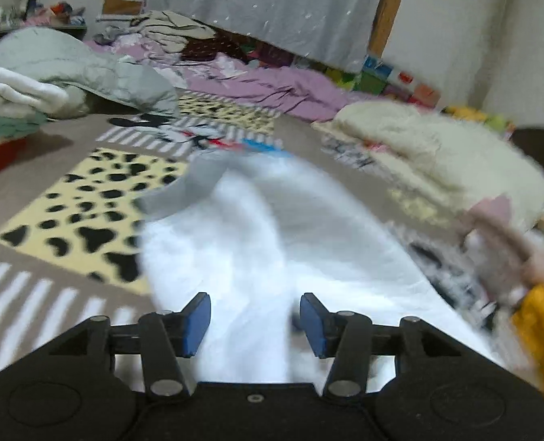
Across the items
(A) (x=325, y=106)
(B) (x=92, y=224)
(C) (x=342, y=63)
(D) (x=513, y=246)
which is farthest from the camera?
(C) (x=342, y=63)

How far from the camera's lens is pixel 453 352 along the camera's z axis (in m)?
0.072

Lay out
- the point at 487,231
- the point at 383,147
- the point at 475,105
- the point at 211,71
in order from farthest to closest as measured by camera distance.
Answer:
the point at 475,105 → the point at 211,71 → the point at 383,147 → the point at 487,231

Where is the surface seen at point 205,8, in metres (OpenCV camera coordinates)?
(-0.300, -1.019, 1.152)

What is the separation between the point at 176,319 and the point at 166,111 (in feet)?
2.118

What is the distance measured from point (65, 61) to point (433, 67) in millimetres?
1761

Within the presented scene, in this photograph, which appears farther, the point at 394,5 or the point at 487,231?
the point at 394,5

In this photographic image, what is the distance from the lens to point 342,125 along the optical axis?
3.283ft

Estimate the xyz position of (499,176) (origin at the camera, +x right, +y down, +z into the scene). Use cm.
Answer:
(67.5, -13.5, 69.5)

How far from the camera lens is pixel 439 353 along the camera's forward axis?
0.077 m

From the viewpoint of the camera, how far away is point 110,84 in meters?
0.516

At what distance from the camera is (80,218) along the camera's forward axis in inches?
10.04

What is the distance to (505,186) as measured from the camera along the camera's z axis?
67.8 centimetres

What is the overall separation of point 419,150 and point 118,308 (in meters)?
0.873

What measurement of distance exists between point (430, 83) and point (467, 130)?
2.772 ft

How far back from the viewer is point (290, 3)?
1.183 meters

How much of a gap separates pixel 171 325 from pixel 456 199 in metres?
0.816

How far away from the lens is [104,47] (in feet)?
3.009

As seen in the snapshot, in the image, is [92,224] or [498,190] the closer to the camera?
[92,224]

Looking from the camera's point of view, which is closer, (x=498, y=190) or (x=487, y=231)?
(x=487, y=231)

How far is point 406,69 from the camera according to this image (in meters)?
1.410

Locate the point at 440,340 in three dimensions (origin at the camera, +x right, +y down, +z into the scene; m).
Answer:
(0.053, 0.037, 0.078)

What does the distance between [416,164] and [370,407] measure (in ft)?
2.939
